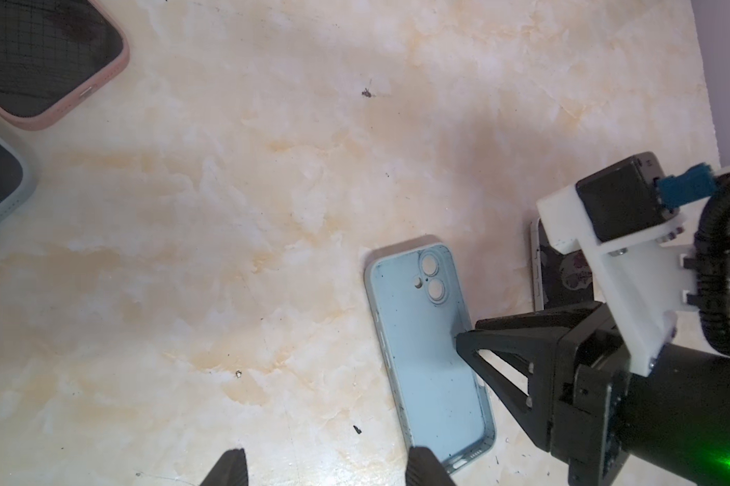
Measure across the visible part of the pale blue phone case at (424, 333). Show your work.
Actual size ≈ 15.3 cm
Edge pixels: (404, 252), (459, 466)
Size in the image = √((459 - 404)² + (466 - 252)²) = 221 px
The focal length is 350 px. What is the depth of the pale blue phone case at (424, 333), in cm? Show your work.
Depth = focal length · actual size / size in the image = 350 · 15.3 / 221 = 24.2 cm
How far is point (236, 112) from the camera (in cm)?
22.1
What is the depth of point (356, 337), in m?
0.236
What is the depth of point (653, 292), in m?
0.165
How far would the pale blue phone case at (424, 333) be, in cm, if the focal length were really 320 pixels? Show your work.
Depth = focal length · actual size / size in the image = 320 · 15.3 / 221 = 22.2 cm
